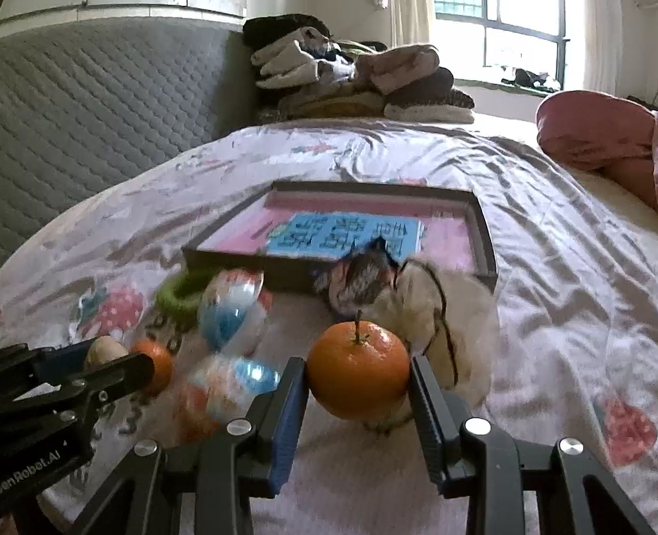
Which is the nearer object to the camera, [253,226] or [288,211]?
[253,226]

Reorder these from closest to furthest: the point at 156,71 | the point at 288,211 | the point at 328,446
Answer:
the point at 328,446 → the point at 288,211 → the point at 156,71

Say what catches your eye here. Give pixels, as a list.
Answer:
- grey quilted headboard (75, 115)

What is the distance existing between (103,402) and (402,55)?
1423 millimetres

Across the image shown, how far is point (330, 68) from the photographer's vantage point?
124.6 cm

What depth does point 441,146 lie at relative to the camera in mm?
703

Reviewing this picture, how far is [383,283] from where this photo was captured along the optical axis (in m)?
0.217

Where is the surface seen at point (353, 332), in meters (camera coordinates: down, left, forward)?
(0.024, -0.009, 0.114)

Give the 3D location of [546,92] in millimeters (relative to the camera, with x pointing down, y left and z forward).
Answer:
(-1621, -1893, 2084)

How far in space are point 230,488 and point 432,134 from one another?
3.020 feet

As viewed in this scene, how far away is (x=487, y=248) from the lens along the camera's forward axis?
28.0 centimetres

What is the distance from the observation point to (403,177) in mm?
546

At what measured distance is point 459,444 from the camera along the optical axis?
6.5 cm

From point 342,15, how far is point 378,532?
3158 mm

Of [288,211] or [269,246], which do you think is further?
[288,211]

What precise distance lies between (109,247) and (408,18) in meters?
2.703

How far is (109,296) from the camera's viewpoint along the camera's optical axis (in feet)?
0.957

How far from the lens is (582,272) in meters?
0.263
